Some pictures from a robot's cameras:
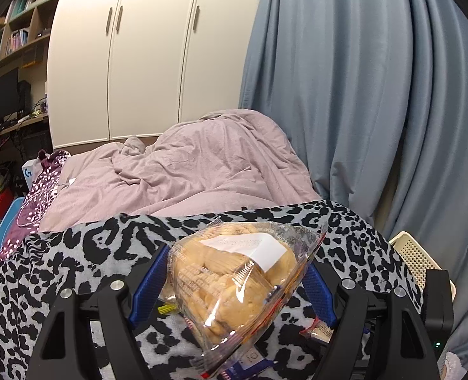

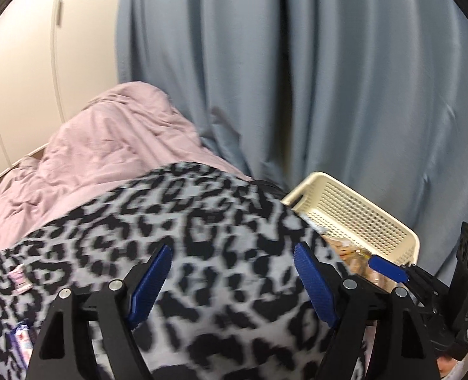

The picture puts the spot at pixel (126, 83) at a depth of 81.9 centimetres.
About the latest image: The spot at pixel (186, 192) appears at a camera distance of 28.2 centimetres.
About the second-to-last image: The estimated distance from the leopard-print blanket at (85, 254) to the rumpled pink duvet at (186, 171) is 56.7 centimetres.
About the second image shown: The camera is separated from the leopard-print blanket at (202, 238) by 22.7 centimetres.
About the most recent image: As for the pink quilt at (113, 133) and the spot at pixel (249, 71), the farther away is the pink quilt at (113, 133).
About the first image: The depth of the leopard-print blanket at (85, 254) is 21.2 centimetres.
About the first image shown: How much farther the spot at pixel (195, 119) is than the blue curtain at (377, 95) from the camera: 72.0 centimetres.
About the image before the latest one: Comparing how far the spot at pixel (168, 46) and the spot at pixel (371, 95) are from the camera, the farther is the spot at pixel (168, 46).
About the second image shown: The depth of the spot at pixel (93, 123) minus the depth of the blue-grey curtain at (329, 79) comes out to 25.9 centimetres.
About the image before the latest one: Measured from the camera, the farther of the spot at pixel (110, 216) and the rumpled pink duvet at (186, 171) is the rumpled pink duvet at (186, 171).
